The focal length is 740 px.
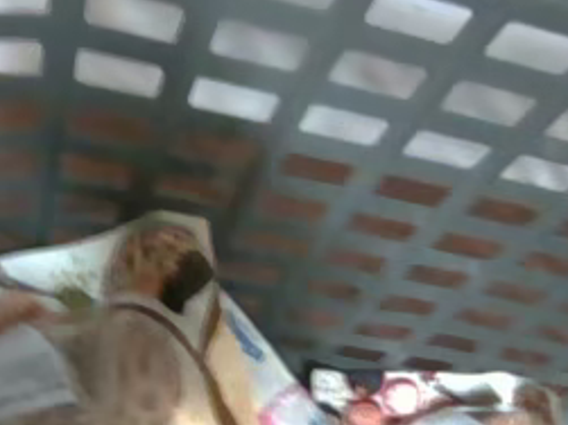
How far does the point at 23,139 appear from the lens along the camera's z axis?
0.220m

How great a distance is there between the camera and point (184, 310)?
26.0cm

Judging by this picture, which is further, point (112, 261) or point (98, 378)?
point (112, 261)

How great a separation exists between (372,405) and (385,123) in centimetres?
16.7

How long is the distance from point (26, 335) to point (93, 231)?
0.204 ft

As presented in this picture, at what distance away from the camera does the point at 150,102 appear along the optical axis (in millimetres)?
219

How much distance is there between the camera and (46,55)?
198 mm

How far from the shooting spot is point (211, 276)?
274mm

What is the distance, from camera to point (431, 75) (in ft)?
0.721

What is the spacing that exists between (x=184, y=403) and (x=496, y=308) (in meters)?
0.145

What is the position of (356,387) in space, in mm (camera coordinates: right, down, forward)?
(32, 83, 352)

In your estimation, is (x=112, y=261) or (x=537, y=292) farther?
(x=537, y=292)

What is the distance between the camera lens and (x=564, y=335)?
0.343 m

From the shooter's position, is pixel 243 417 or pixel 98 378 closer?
pixel 98 378

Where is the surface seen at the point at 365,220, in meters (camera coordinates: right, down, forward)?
(0.028, 0.003, 0.270)

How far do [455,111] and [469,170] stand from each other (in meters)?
0.028

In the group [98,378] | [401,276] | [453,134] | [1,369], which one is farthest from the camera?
[401,276]

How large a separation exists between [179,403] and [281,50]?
0.120m

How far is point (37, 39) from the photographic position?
0.635 ft

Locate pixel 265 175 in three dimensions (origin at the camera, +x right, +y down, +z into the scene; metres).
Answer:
(-0.007, -0.012, 0.247)

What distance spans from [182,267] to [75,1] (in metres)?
0.109

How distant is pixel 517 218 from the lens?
0.274 metres

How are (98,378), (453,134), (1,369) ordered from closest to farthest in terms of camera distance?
1. (1,369)
2. (98,378)
3. (453,134)
